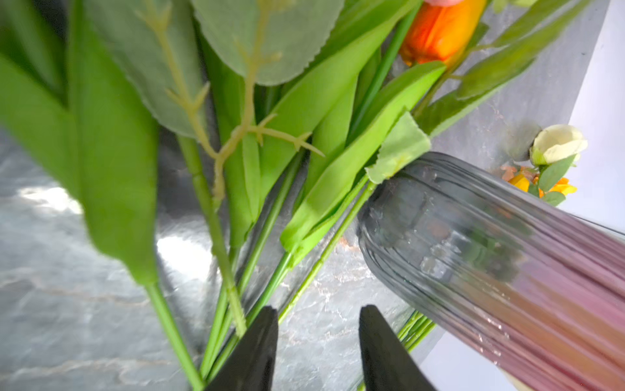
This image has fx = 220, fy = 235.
depth of the orange tulip at (439,34)
Report lengths in centimetres. Answer: 9.7 cm
Relative to the gripper, how far over to the left or right is the orange tulip at (439,34)? Report lengths in centimetres. Answer: 5.5 cm to the right
What forward advance puts the fingertips level with the white rose at (561,141)? Report lengths in centimetres. Answer: 25.4 cm
Say whether the white rose at (561,141) is left of the gripper. Answer: no
